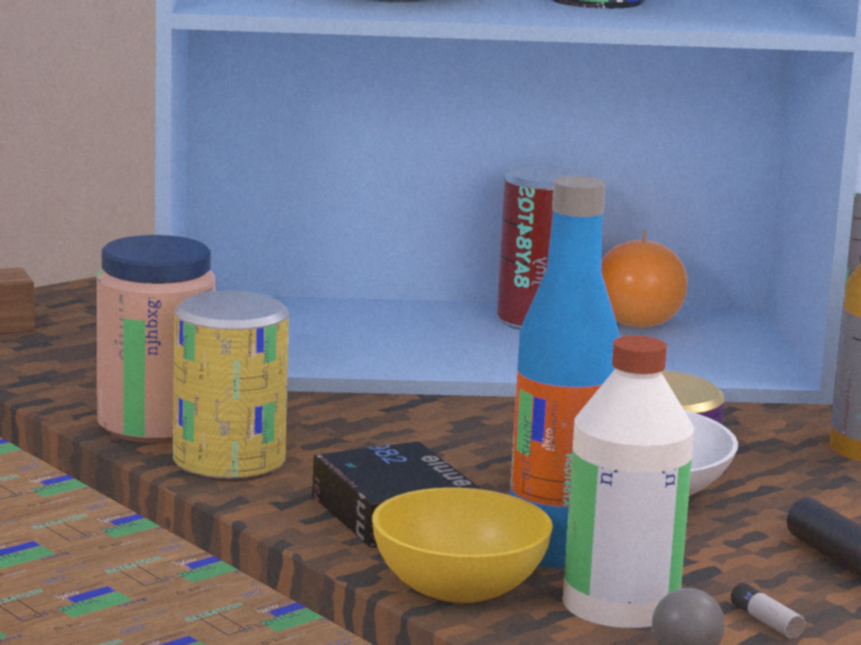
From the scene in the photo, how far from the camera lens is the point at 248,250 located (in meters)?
1.79

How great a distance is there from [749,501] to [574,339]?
228 mm

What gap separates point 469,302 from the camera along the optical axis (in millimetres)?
1807

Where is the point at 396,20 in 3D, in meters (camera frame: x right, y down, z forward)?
(-0.023, -0.211, 1.536)

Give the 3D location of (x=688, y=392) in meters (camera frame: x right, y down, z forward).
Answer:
(0.180, 0.049, 1.534)

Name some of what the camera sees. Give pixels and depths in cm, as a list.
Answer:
- bowl (461, 533): 132.3 cm
- jar (143, 330): 146.4 cm

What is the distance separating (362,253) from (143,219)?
7.315ft

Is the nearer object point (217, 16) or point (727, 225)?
point (217, 16)

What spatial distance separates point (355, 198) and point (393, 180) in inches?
1.33

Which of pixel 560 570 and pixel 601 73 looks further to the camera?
pixel 601 73

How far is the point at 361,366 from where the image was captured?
163.5cm

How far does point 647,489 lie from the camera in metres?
1.22

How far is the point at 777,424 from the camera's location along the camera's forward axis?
158.5cm

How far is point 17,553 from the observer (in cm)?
287.0

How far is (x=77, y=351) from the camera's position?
1.68 meters

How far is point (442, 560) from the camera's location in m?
1.23

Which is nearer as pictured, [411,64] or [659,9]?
[659,9]

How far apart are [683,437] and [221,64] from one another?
2.155 ft
